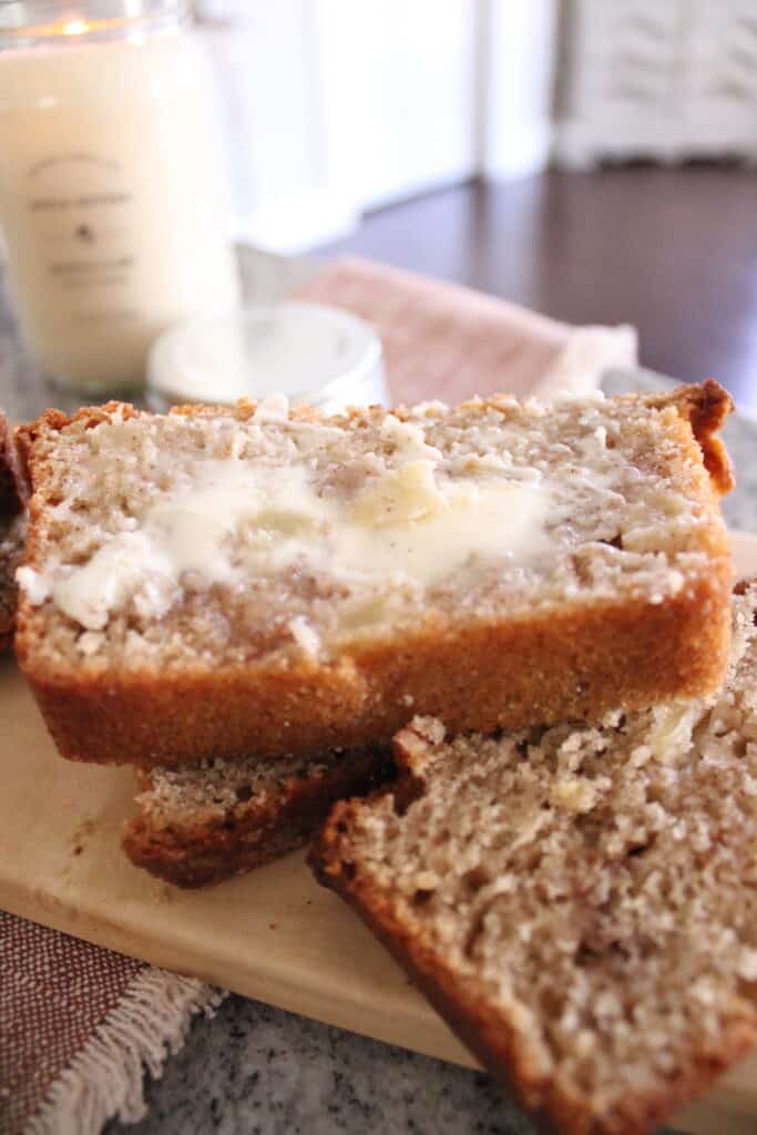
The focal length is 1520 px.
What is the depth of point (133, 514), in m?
0.31
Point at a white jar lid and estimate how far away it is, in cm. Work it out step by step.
Pixel: (270, 359)
Edges: (147, 364), (381, 357)
Apparent span = √((381 − 147)² + (364 − 357)²) = 234 px
True span ≈ 6.4 cm
Depth = focal length × true span ÷ apparent span = 1520 × 6.4 ÷ 234 = 41.6 cm
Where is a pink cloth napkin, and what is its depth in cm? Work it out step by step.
Pixel: (466, 337)
Edges: (297, 292), (633, 365)
Apparent span = √((633 − 297)² + (365 − 292)²) = 344 px
True span ≈ 11.1 cm
Depth = focal length × true span ÷ apparent span = 1520 × 11.1 ÷ 344 = 49.0 cm
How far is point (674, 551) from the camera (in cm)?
29.0
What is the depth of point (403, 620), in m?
0.28
